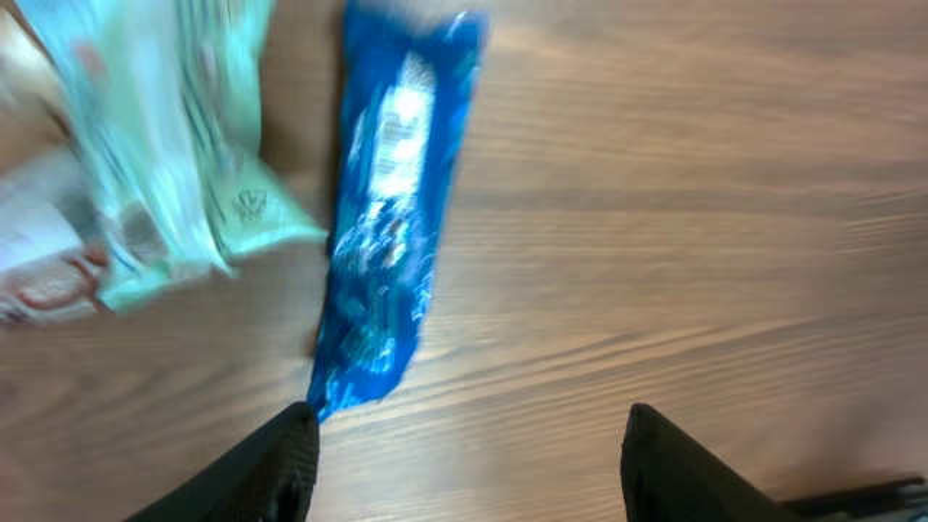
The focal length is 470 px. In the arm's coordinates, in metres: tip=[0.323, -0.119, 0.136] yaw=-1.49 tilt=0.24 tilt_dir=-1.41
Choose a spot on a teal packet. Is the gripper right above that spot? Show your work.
Teal packet: pixel (152, 57)
Where the gripper would land: (403, 242)
Gap right in the picture ≈ -0.068 m
Gap up in the picture ≈ 0.068 m
Picture right, in the arm's axes = (cos(yaw), sin(yaw)) = (cos(-1.49), sin(-1.49)) = (0.081, -0.997)
Picture up, in the arm's axes = (-sin(yaw), cos(yaw)) = (0.997, 0.081)
Move = gap right × picture right + gap up × picture up = -0.068 × (0.081, -0.997) + 0.068 × (0.997, 0.081) = (0.062, 0.073) m
New position = tip + move = (0.323, -0.119) + (0.062, 0.073) = (0.385, -0.046) m
Length of the move = √(0.062² + 0.073²) = 0.096 m
Lined up (within 0.02 m)? 0.096 ≥ 0.02, so no
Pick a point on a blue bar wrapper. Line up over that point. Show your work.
Blue bar wrapper: pixel (413, 67)
Where the gripper would land: (403, 242)
Gap right in the picture ≈ 0.007 m
Gap up in the picture ≈ 0.064 m
Picture right, in the arm's axes = (cos(yaw), sin(yaw)) = (cos(-1.49), sin(-1.49)) = (0.081, -0.997)
Picture up, in the arm's axes = (-sin(yaw), cos(yaw)) = (0.997, 0.081)
Move = gap right × picture right + gap up × picture up = 0.007 × (0.081, -0.997) + 0.064 × (0.997, 0.081) = (0.064, -0.002) m
New position = tip + move = (0.323, -0.119) + (0.064, -0.002) = (0.387, -0.121) m
Length of the move = √(0.064² + (-0.002)²) = 0.064 m
Lined up before moving (within 0.02 m)? 0.064 ≥ 0.02, so no
